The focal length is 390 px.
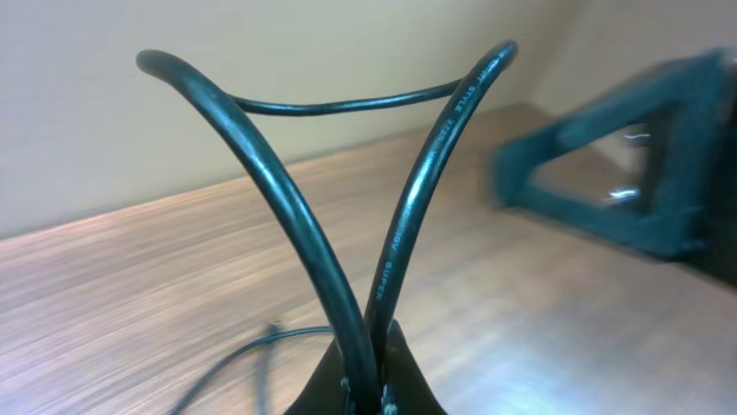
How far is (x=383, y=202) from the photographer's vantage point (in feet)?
1.965

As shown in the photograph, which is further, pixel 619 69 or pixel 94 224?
pixel 619 69

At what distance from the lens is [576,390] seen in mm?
444

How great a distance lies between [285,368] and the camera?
0.402 metres

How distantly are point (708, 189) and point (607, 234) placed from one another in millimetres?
39

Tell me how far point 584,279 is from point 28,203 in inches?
28.85

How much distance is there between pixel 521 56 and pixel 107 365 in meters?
0.848

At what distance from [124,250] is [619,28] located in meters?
0.930

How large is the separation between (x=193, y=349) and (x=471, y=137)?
614 mm

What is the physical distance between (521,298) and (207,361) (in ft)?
1.305

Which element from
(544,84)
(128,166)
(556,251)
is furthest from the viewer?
(544,84)

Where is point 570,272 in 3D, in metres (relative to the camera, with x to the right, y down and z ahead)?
(0.306, 0.098, 0.573)

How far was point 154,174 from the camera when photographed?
0.500 m

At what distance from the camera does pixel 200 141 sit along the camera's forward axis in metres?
0.506

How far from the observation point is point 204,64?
0.437 metres

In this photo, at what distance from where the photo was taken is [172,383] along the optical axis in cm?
37.2

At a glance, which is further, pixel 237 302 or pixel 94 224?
pixel 94 224

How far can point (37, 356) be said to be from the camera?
36.7cm

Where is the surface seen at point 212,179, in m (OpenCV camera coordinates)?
(-0.227, -0.041, 0.560)

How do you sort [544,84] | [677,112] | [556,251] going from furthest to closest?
[544,84] > [556,251] > [677,112]

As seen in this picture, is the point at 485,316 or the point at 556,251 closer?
the point at 485,316

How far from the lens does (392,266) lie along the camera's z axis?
0.257 ft

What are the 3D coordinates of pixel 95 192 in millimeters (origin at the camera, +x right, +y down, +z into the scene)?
(-336, -19, 470)
